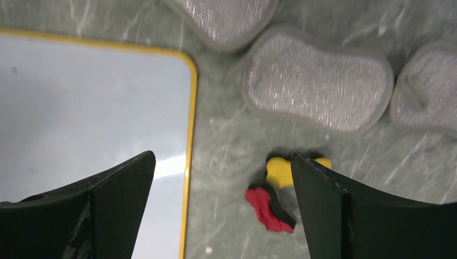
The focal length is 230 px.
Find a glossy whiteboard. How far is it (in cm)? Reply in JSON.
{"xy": [97, 97], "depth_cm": 26.1}
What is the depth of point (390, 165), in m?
0.278
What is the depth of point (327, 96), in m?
0.241
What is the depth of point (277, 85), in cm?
24.0
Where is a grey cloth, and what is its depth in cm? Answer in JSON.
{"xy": [424, 96], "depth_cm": 23.5}
